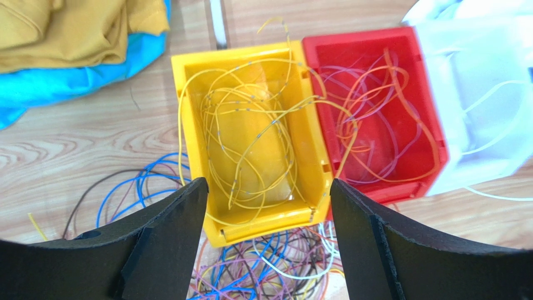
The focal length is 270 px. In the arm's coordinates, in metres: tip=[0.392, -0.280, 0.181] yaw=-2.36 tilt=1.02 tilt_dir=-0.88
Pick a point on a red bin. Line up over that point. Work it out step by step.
Red bin: pixel (375, 191)
Spot straight below the gripper: (249, 188)
Offset right in the image ~ 0.131 m
Offset up in the image ~ -0.002 m
Image right, in the arm's axes = (cos(yaw), sin(yaw)) = (cos(-2.36), sin(-2.36)) = (-0.710, -0.704)
Image up, in the arm's axes = (-sin(yaw), cos(yaw)) = (0.704, -0.710)
Move = offset right * image right + offset up * image up = 0.131 * (-0.710, -0.704) + (-0.002) * (0.704, -0.710) = (-0.094, -0.091) m
Goal = tip + move = (0.392, -0.280) + (-0.094, -0.091) = (0.298, -0.371) m
Length of the move = sqrt((-0.094)**2 + (-0.091)**2) = 0.131 m
Lined up before the move (within 0.02 m)? 0.131 >= 0.02, so no
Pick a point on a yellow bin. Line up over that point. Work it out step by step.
Yellow bin: pixel (262, 223)
Spot straight below the gripper: (249, 188)
Offset right in the image ~ 0.011 m
Offset up in the image ~ -0.033 m
Image right, in the arm's axes = (cos(yaw), sin(yaw)) = (cos(-2.36), sin(-2.36)) = (-0.710, -0.704)
Image up, in the arm's axes = (-sin(yaw), cos(yaw)) = (0.704, -0.710)
Move = offset right * image right + offset up * image up = 0.011 * (-0.710, -0.704) + (-0.033) * (0.704, -0.710) = (-0.031, 0.016) m
Goal = tip + move = (0.392, -0.280) + (-0.031, 0.016) = (0.361, -0.264) m
Length of the move = sqrt((-0.031)**2 + 0.016**2) = 0.035 m
Lined up before the move (within 0.02 m)? 0.035 >= 0.02, so no
